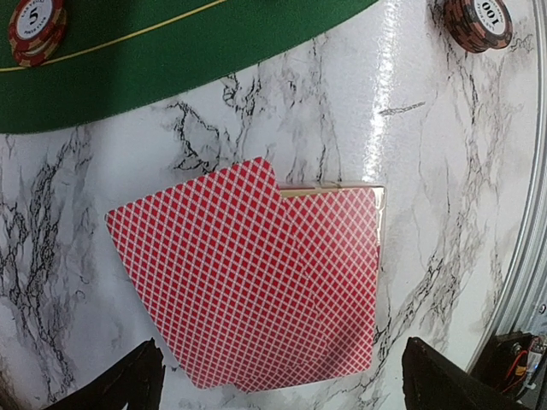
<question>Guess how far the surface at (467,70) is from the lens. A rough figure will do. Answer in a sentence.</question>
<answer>From the viewpoint of this photo, the surface at (467,70) is 13 cm away.</answer>
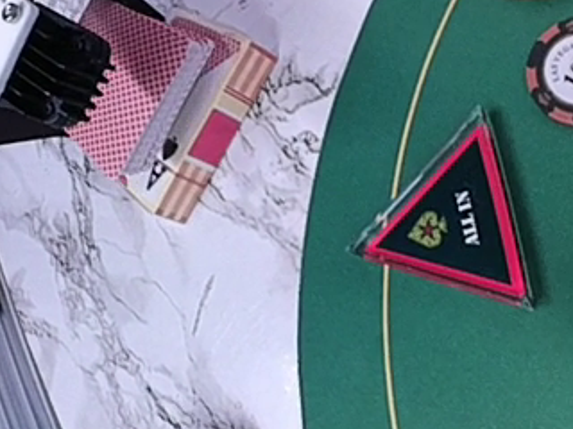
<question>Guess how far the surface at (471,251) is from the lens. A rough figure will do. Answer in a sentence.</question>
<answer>From the viewpoint of this photo, the surface at (471,251) is 20 cm away.</answer>
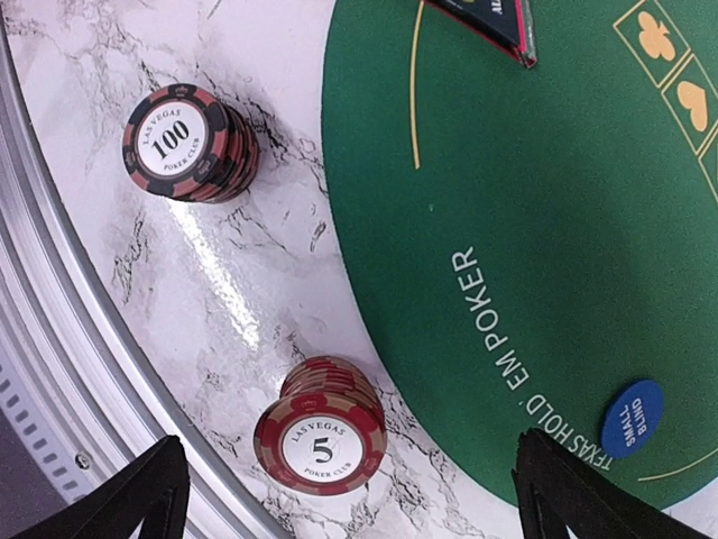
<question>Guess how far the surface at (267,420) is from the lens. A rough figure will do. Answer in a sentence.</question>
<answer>From the viewpoint of this photo, the surface at (267,420) is 11 cm away.</answer>
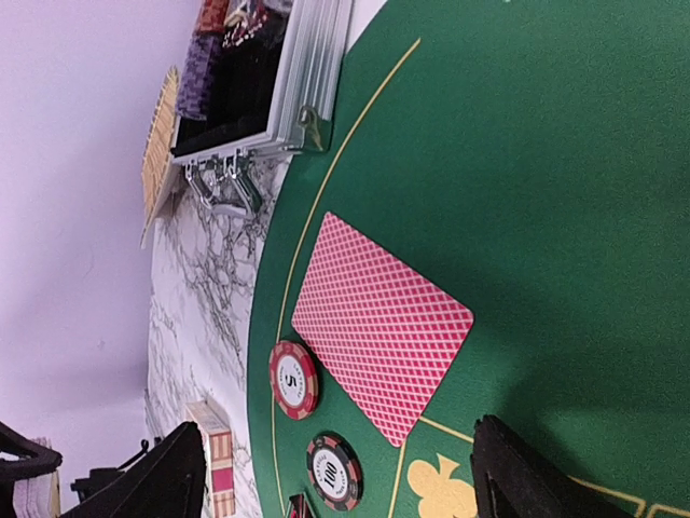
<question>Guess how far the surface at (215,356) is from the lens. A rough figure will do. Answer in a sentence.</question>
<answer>From the viewpoint of this photo, the surface at (215,356) is 29 cm away.</answer>
